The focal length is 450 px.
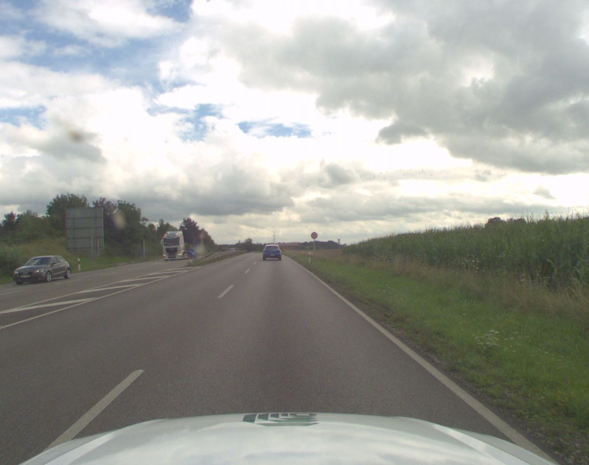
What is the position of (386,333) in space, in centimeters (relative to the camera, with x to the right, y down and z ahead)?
(154, 171, 775)

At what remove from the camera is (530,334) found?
8.37 m

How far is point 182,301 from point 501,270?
366 inches

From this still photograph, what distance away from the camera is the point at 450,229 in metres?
23.8

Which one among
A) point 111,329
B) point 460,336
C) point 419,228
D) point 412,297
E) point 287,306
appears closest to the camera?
point 460,336

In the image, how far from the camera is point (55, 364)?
5.77 meters

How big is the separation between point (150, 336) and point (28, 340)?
2.03 meters

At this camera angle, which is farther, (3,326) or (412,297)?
(412,297)

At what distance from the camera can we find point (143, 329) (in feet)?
27.3

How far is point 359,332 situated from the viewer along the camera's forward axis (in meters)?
7.82

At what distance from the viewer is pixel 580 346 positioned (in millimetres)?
7071

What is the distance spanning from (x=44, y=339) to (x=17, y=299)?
8531 mm

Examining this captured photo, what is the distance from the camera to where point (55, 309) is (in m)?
11.2

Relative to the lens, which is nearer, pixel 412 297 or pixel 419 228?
pixel 412 297

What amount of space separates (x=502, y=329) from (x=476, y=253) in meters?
8.16

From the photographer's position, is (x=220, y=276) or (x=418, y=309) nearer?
(x=418, y=309)

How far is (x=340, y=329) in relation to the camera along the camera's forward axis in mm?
8192

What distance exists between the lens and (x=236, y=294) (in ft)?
45.7

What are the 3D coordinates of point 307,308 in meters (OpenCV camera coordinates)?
(0.27, 1.82, 10.84)

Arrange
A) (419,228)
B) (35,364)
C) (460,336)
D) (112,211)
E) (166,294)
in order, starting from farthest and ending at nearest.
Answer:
(112,211) → (419,228) → (166,294) → (460,336) → (35,364)

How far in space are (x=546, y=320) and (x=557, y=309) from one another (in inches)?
14.3

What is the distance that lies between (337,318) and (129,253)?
7145 centimetres

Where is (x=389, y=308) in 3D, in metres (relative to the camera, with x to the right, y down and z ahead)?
(2.29, 1.85, 11.18)
